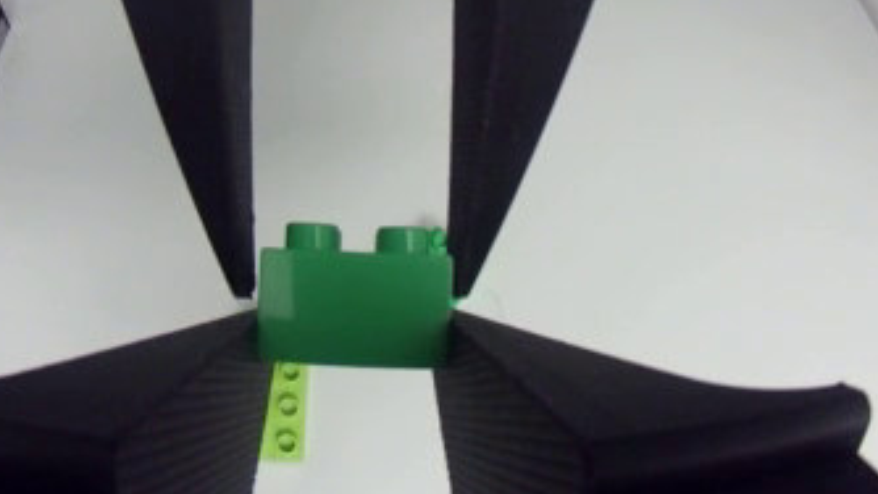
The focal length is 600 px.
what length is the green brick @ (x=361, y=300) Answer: 1.3in
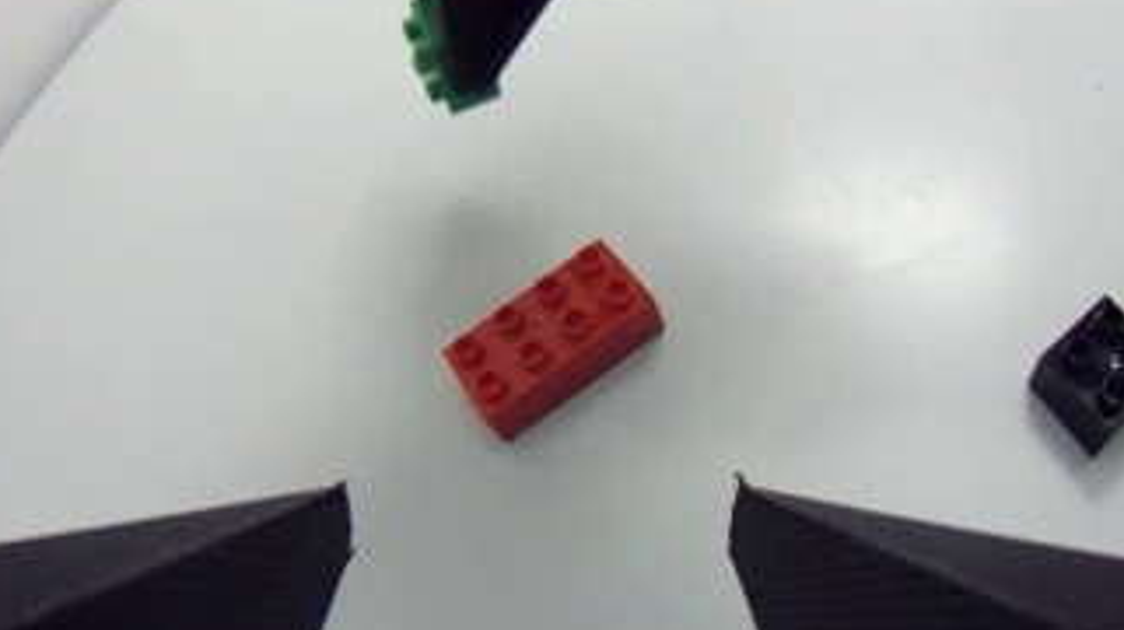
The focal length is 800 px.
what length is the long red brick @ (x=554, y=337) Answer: 2.4in
